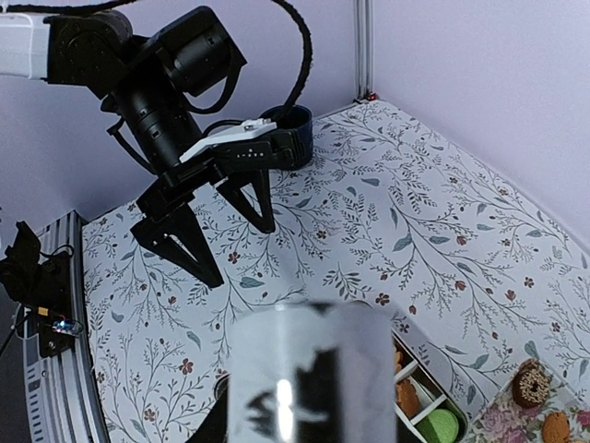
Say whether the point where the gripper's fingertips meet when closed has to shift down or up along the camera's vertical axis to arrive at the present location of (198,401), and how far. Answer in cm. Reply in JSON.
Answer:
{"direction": "down", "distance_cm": 15.0}

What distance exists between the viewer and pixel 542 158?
0.397 m

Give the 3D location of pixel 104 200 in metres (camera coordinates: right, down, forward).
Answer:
(-0.407, -0.040, 0.583)

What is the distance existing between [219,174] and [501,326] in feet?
1.181

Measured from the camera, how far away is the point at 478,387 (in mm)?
270

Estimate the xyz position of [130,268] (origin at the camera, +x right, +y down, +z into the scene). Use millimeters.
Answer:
(-256, 75, 436)

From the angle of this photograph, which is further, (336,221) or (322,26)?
(322,26)

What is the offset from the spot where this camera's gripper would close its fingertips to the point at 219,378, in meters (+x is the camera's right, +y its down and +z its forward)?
(-0.087, 0.127, 0.224)

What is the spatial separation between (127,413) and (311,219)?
1.197 ft

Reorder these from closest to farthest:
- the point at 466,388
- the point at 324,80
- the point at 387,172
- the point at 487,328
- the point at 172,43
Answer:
the point at 172,43
the point at 466,388
the point at 487,328
the point at 387,172
the point at 324,80

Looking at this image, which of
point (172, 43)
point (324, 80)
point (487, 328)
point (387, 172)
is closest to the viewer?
point (172, 43)

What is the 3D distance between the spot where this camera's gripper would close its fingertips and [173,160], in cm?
21.3

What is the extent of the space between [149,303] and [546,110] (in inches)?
25.64

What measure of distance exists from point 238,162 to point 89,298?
366 mm

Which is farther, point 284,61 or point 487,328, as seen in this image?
point 284,61

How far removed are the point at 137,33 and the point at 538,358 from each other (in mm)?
746

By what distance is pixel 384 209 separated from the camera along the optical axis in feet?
1.498

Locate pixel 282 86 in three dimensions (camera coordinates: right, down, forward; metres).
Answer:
(-0.029, -0.283, 0.627)

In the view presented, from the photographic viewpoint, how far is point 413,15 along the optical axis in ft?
1.610

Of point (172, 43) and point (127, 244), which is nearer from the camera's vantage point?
point (172, 43)

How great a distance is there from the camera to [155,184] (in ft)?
0.767

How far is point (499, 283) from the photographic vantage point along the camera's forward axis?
0.349 metres

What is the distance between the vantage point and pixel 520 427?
0.225 m

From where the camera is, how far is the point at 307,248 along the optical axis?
16.81 inches

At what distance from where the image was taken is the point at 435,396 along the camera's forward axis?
0.826 ft

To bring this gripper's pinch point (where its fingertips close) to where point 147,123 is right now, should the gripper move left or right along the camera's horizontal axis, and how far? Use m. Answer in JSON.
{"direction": "left", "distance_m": 0.128}

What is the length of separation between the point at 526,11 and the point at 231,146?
0.461 meters
